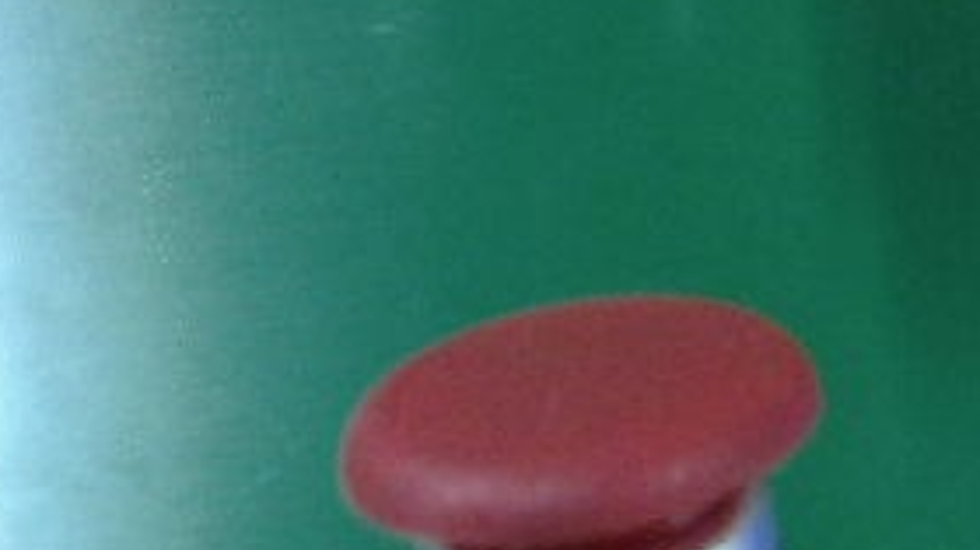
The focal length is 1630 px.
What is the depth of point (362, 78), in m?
0.234
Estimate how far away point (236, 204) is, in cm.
23.9
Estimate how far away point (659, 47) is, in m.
0.232
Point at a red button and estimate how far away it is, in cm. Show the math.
Pixel: (572, 439)
Opposite edges: (343, 456), (811, 425)
Size in pixels = √((811 − 343)² + (456 − 425)²) = 469 px
Physical size ≈ 4.3 cm
Depth = focal length × physical size ÷ size in pixels = 1630 × 4.3 ÷ 469 = 14.9 cm
